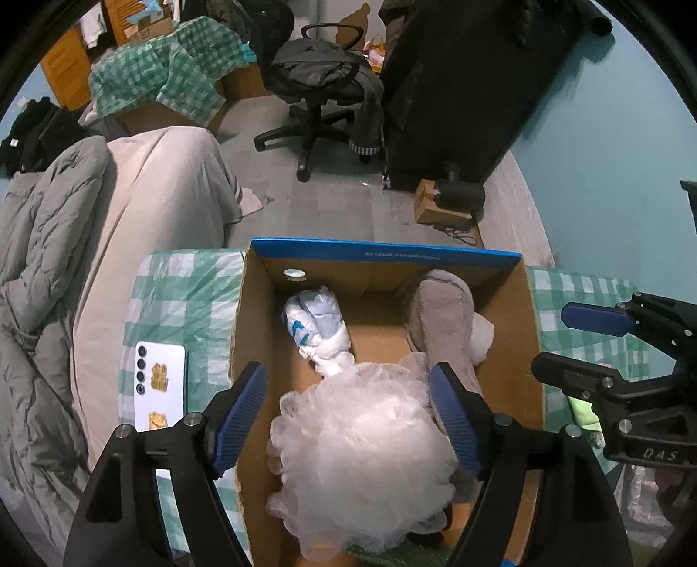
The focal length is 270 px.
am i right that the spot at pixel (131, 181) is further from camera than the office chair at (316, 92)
nope
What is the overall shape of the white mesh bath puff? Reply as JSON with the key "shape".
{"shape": "round"}
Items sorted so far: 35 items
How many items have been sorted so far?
35 items
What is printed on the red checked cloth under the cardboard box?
The checked cloth under the box is green and white, not red.
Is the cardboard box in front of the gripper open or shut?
Open
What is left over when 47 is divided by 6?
5
